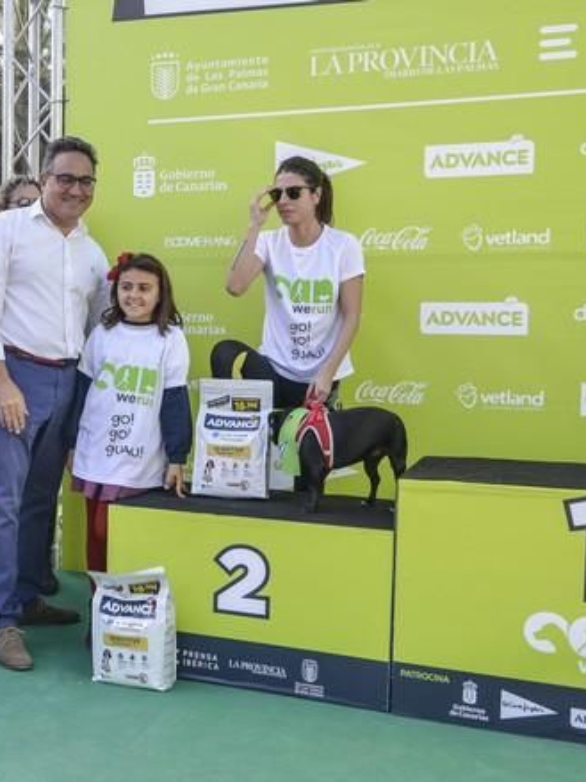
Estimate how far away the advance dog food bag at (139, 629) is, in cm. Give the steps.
Endpoints: (154, 567), (153, 691)
Real span ≈ 33.0 cm
Apparent span = √((154 − 153)² + (691 − 567)²) = 124 px
Focal length ≈ 950 px
Depth = focal length × real span / apparent span = 950 × 33.0 / 124 = 252.8 cm
